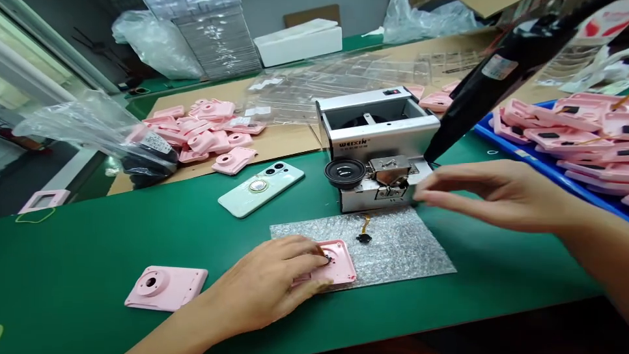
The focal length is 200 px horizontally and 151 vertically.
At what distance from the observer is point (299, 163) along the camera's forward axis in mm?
422

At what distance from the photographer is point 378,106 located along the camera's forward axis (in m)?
0.299

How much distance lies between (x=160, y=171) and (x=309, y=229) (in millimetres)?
379

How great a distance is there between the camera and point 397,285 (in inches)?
9.27

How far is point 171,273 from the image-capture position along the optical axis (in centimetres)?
25.7

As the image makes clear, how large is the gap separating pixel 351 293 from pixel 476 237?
0.206 metres

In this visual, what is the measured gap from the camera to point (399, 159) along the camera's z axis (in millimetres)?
259

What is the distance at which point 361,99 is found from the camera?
11.80 inches

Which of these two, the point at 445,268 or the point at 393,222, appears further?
the point at 393,222

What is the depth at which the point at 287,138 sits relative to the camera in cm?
50.4

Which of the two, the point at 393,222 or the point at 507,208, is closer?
the point at 507,208

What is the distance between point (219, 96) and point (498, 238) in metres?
0.921

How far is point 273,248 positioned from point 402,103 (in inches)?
12.03

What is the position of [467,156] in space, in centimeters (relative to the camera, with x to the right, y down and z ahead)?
(31.7, -5.5, 44.3)

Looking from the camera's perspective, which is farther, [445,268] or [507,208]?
[445,268]

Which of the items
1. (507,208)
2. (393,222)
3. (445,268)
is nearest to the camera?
(507,208)

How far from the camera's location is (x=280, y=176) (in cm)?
38.7

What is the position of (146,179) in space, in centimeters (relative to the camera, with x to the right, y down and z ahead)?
(-37.5, 0.8, 43.5)

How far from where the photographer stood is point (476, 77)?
199 mm

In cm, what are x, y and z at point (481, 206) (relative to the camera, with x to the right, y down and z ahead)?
(14.1, 3.3, 17.6)

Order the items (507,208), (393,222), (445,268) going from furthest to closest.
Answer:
(393,222), (445,268), (507,208)

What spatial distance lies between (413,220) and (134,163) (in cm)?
54.5

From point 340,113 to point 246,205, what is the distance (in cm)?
24.3
